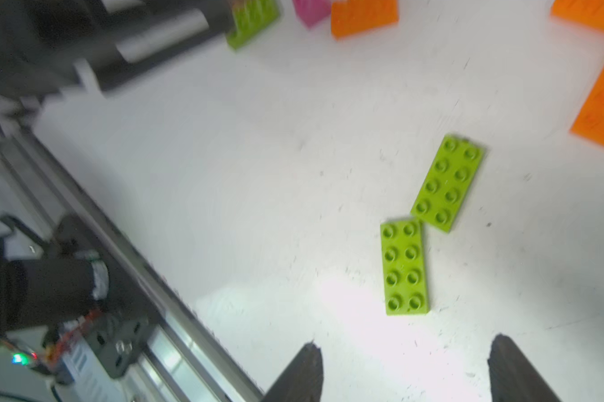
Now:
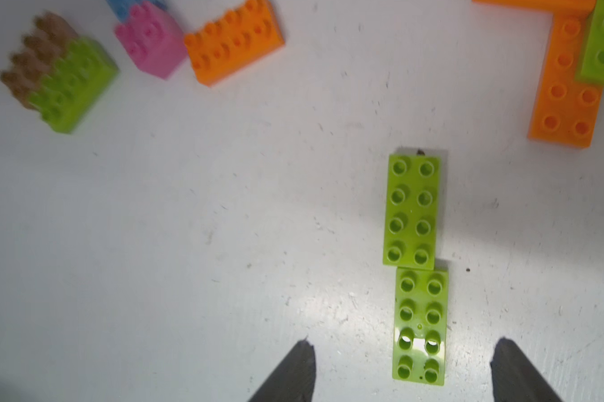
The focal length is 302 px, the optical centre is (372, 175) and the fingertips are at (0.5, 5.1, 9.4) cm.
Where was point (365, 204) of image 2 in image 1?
[421, 150]
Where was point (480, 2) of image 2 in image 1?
[556, 17]
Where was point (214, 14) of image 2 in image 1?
out of view
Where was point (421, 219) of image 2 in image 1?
[451, 189]
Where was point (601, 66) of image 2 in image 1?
out of view
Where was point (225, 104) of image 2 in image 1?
[343, 55]
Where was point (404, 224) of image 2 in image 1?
[436, 189]
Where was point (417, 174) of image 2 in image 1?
[460, 155]
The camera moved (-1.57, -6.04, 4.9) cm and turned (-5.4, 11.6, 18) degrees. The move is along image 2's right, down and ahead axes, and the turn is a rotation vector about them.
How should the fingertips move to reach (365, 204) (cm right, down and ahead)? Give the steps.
Same point in image 1: (421, 150)
Lens distortion: small
With the camera's turn undone = (421, 150) rotated by (5.4, -11.6, -18) degrees = (346, 117)
Disparity in y = 117 - 204 = -87 px
Pixels from centre = 117 - 175 = -58 px
Depth = (focal length · move down - pixels from centre · move ahead) / disparity = (302 · (-6.04) - (-58) · 4.9) / (-87) = (-1824.08 - (-284.2)) / (-87) = -1539.88 / (-87) = 17.7 cm
Right of the camera = (x - centre x) · depth / focal length = (365 - 372) · 17.7 / 302 = -0.4 cm
Down from the camera = (y - centre y) · depth / focal length = (204 - 175) · 17.7 / 302 = 1.7 cm
Offset = (right, down, depth) - fingertips = (-0.4, 1.7, 17.7) - (0.5, 5.1, 9.4) = (-0.9, -3.4, 8.3) cm
Between the fingers? no
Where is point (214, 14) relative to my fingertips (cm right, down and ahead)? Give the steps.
Same point in image 1: out of view, so can't triangulate
Depth ≈ 20.3 cm
Right of the camera ≈ -10.7 cm
Down from the camera ≈ -10.1 cm
Offset = (right, down, depth) - fingertips = (-10.7, -10.1, 20.3) - (0.5, 5.1, 9.4) = (-11.2, -15.2, 10.9) cm
Between the fingers? no
